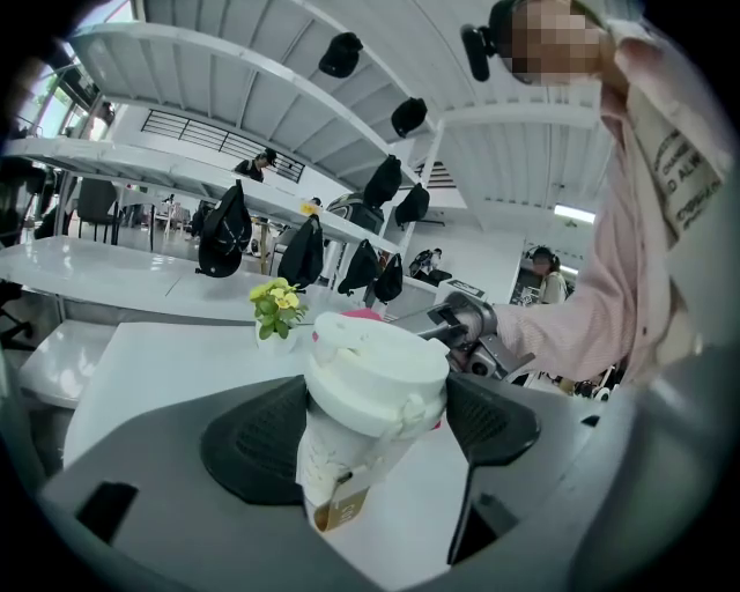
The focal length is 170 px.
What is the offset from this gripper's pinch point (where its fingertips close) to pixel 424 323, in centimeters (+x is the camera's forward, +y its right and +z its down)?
(6.1, 4.3, -2.3)

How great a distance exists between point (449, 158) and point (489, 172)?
0.781m

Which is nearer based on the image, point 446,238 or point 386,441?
point 386,441

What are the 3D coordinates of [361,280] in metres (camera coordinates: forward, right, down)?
(0.723, -0.053, -0.053)

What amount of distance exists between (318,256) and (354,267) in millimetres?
158

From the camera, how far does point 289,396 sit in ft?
0.218

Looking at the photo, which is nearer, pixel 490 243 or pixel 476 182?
pixel 476 182

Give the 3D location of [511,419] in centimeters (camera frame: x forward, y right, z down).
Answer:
(4.1, 4.5, 4.2)

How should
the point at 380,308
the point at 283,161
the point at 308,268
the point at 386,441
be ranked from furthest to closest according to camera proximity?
the point at 283,161 > the point at 380,308 > the point at 308,268 > the point at 386,441

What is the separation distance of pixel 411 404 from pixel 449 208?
4.455m

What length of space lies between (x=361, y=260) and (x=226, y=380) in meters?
0.583

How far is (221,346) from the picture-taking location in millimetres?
275

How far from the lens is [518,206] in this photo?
2.525 metres

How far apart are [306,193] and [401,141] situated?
454.4 cm

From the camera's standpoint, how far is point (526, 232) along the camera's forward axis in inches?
128.59

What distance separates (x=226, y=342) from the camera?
292 millimetres

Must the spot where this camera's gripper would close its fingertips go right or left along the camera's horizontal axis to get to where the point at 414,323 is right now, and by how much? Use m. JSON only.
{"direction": "right", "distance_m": 0.033}

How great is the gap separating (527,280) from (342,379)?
5955mm

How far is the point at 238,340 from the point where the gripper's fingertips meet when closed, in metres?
0.372

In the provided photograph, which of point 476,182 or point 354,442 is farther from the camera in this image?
point 476,182

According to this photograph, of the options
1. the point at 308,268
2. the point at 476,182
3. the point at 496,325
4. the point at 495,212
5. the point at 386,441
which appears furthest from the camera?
the point at 495,212

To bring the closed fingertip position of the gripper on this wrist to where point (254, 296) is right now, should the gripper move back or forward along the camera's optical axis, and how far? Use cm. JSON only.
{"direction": "forward", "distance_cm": 17.9}

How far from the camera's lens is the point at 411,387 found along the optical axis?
0.238 feet

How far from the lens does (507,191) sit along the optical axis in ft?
7.779

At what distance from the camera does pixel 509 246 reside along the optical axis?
140.27 inches

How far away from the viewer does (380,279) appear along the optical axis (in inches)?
37.29

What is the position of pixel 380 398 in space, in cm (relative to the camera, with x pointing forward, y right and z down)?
(7.7, 0.3, 5.1)
